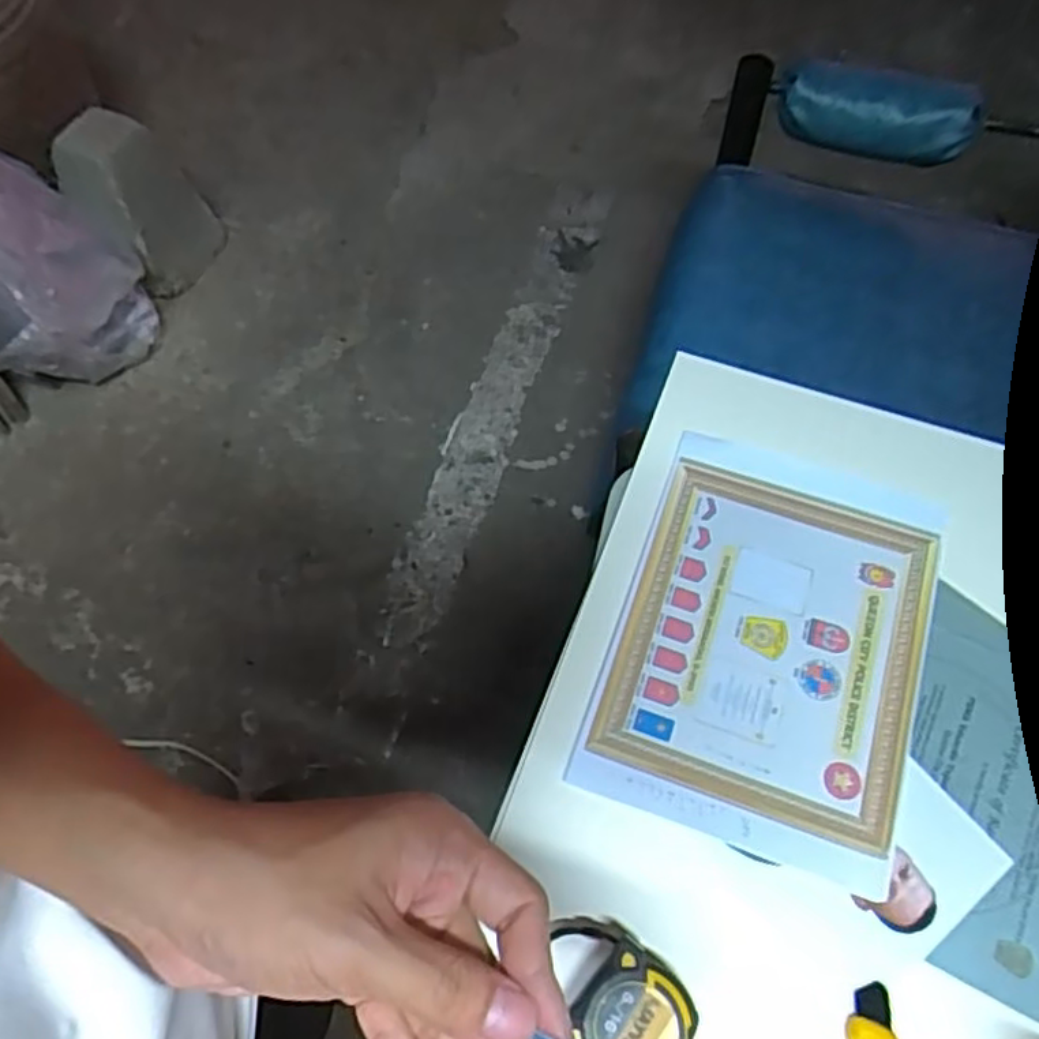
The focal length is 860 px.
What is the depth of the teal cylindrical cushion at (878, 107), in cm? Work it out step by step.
Edge pixels: (774, 90), (979, 128)
True size ~ 28.6 cm
Apparent size = sqrt((979 - 774)**2 + (128 - 90)**2) = 208 px
Depth = focal length * true size / apparent size = 860 * 28.6 / 208 = 118.2 cm
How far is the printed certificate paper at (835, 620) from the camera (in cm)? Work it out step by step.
Edge pixels: (833, 503), (734, 807)
True size ~ 23.1 cm
Apparent size = sqrt((833 - 734)**2 + (807 - 503)**2) = 320 px
Depth = focal length * true size / apparent size = 860 * 23.1 / 320 = 62.1 cm
